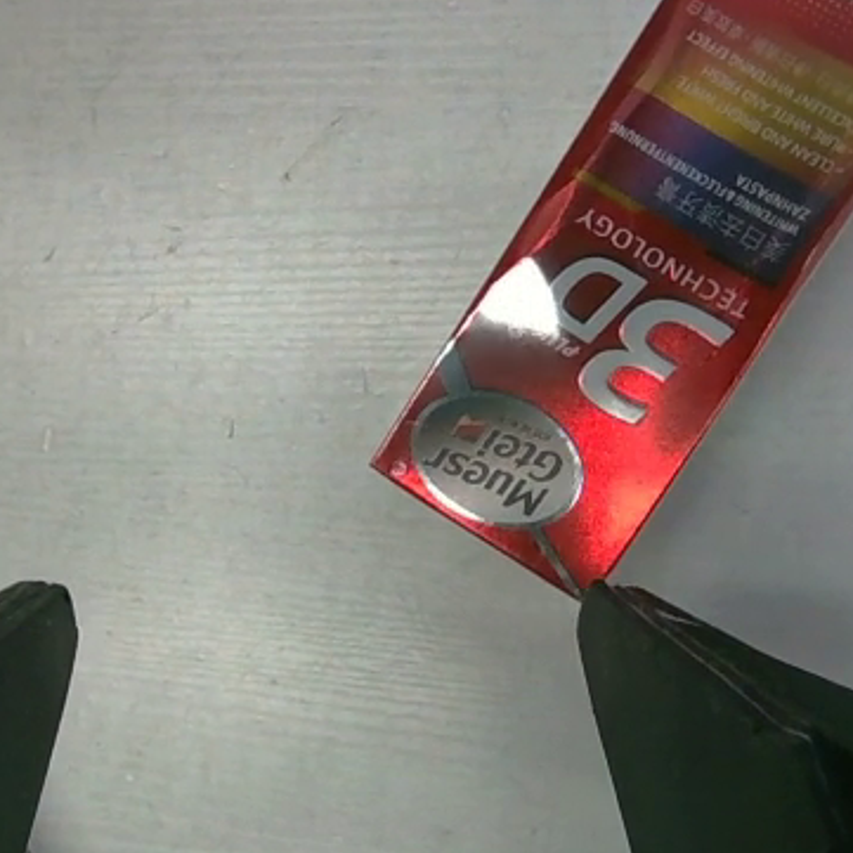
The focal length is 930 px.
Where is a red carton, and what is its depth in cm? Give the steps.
Position in the image: (809, 31)
Endpoints: (598, 107), (819, 258)
Apparent size = √((819 - 598)² + (258 - 107)²) = 268 px
Real size ≈ 5.2 cm
Depth = focal length × real size / apparent size = 930 × 5.2 / 268 = 18.0 cm
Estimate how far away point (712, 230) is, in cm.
18.4
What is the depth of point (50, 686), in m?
0.14
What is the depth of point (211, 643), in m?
0.26
